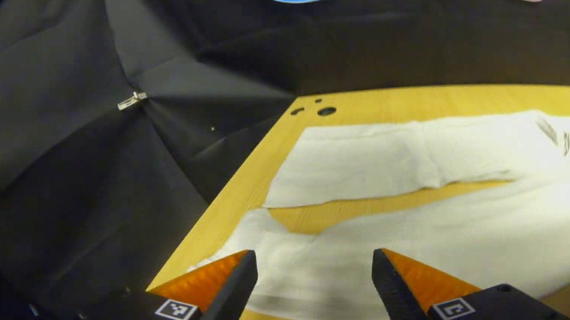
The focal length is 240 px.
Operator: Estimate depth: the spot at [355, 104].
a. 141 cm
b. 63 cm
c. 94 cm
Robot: b
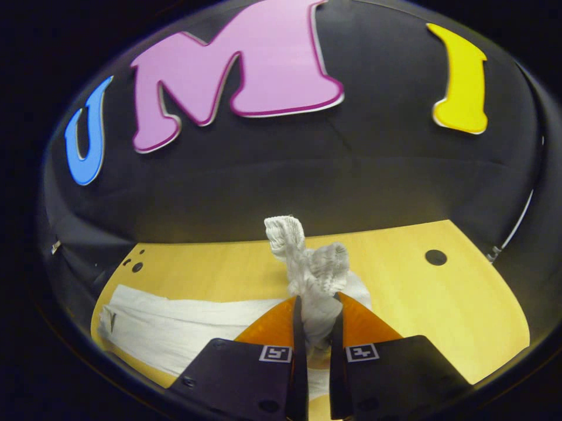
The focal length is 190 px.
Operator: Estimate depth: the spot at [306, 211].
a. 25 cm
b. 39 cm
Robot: b
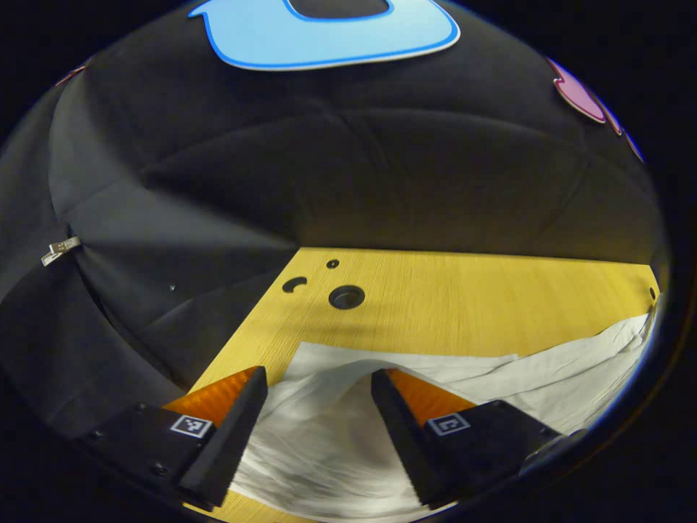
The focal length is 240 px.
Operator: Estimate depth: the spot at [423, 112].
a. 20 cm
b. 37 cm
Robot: a
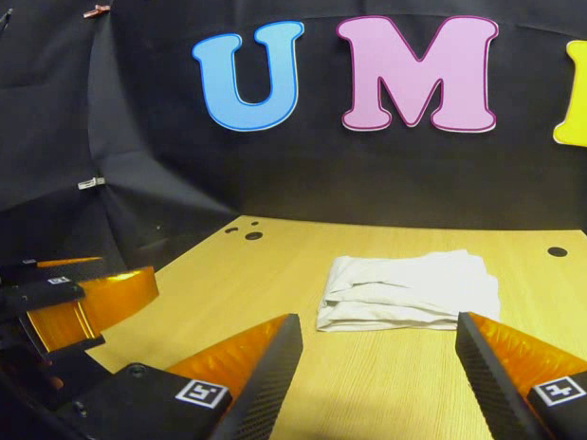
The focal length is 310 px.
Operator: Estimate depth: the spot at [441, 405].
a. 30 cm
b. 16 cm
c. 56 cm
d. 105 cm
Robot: a
